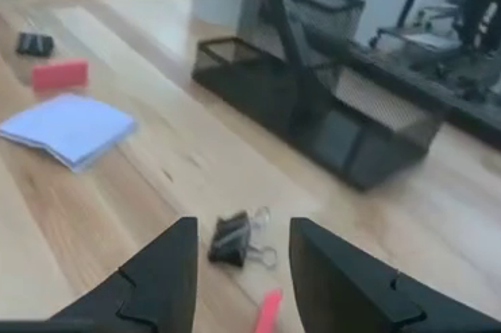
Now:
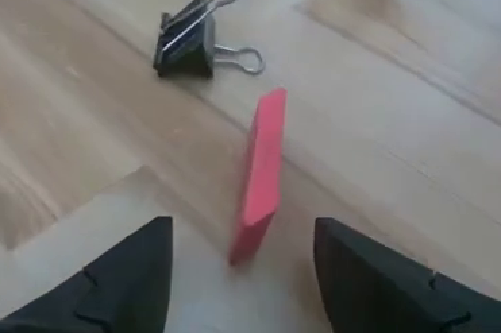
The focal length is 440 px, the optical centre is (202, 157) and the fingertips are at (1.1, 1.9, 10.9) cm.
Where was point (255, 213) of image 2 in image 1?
out of view
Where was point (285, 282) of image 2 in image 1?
out of view
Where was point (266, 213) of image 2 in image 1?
out of view
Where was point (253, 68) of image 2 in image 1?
[270, 262]
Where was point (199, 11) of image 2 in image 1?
[240, 224]
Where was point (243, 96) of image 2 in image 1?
[260, 282]
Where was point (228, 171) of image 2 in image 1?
out of view
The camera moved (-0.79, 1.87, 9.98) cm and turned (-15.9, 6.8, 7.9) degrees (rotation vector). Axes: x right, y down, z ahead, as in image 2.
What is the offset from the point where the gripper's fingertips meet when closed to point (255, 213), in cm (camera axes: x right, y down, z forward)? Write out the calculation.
Match in image 1: out of view, so can't triangulate
Estimated depth ≈ 10.2 cm
Right of the camera = (x - centre x) * depth / focal length = (255 - 202) * 10.2 / 440 = 1.2 cm
Down from the camera = (y - centre y) * depth / focal length = (213 - 157) * 10.2 / 440 = 1.3 cm
From the fingertips = (right, down, depth) - fingertips = (1.2, 1.3, 10.2) - (1.1, 1.9, 10.9) = (0.1, -0.6, -0.7) cm
Between the fingers? yes
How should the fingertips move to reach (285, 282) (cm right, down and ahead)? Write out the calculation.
Match in image 1: out of view, so can't triangulate
Estimated depth ≈ 11.1 cm
Right of the camera = (x - centre x) * depth / focal length = (285 - 202) * 11.1 / 440 = 2.1 cm
Down from the camera = (y - centre y) * depth / focal length = (282 - 157) * 11.1 / 440 = 3.2 cm
From the fingertips = (right, down, depth) - fingertips = (2.1, 3.2, 11.1) - (1.1, 1.9, 10.9) = (1.0, 1.3, 0.2) cm
Between the fingers? maybe
